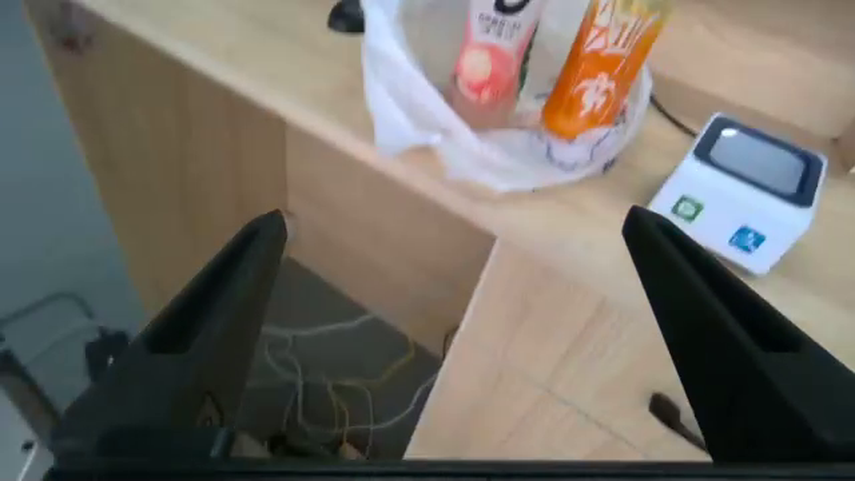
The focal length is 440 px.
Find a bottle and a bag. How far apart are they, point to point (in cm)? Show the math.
Bottle: pixel (621, 22), depth ≈ 34.1 cm
Bag: pixel (515, 159), depth ≈ 32.9 cm
Difference in the image plane ≈ 14.2 cm
Depth difference = 34.1 − 32.9 = 1.2 cm
Straight-line distance = √(difference in the image plane² + depth difference²) = √(14.2² + 1.2²) = 14.3 cm
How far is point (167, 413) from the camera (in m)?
0.062
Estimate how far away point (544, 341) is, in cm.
40.9
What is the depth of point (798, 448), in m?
0.064
